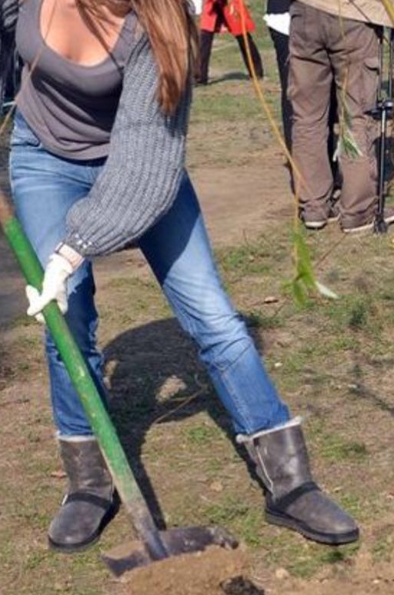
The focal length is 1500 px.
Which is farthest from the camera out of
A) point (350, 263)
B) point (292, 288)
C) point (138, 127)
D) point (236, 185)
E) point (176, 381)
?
point (236, 185)

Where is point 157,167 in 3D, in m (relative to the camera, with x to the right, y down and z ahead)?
(-0.10, -0.32, 3.65)

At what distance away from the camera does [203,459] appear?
4.68 m

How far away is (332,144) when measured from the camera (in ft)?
26.7

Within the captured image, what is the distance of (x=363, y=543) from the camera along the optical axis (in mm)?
3976

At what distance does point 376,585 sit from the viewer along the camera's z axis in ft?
12.2

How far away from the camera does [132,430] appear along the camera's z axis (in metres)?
4.96

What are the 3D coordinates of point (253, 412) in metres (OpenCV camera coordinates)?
(0.15, 0.31, 4.02)

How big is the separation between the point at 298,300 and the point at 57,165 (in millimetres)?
1152

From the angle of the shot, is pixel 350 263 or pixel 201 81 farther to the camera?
pixel 201 81

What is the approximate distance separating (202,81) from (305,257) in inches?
489

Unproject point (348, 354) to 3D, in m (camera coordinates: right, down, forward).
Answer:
(0.57, 0.21, 5.65)

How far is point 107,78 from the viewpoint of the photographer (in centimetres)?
368

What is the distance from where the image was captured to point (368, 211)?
7.56m

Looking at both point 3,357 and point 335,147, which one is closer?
point 3,357

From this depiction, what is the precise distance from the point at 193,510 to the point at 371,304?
2.21m

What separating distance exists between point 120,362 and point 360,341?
3.05ft

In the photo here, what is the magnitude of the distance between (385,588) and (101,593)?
2.32ft

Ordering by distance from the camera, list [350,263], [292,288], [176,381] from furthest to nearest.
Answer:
[350,263]
[176,381]
[292,288]

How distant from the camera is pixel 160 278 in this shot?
13.1 feet

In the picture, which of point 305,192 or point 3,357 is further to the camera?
point 305,192

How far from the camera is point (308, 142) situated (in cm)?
762

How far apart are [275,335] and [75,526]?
1.97 metres
